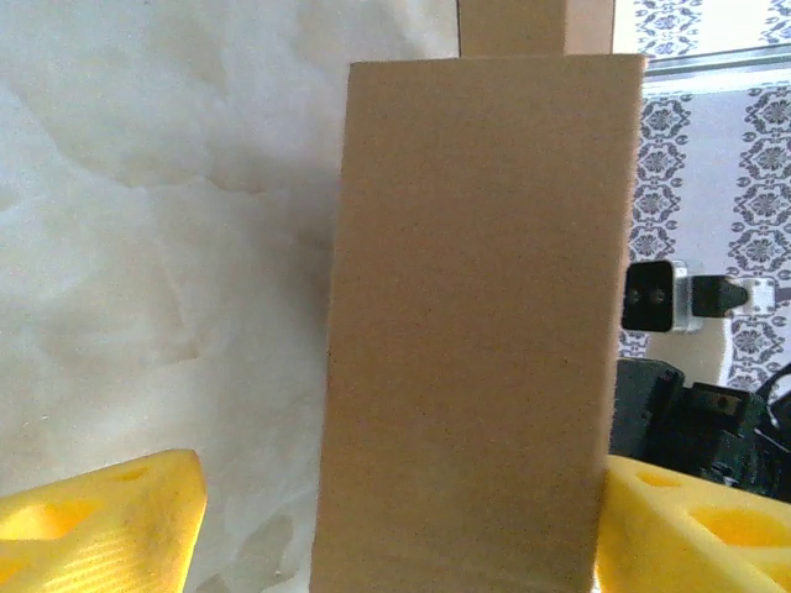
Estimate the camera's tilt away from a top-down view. roughly 61°
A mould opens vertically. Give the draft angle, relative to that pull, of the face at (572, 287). roughly 19°
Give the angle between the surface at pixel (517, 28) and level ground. roughly 90°
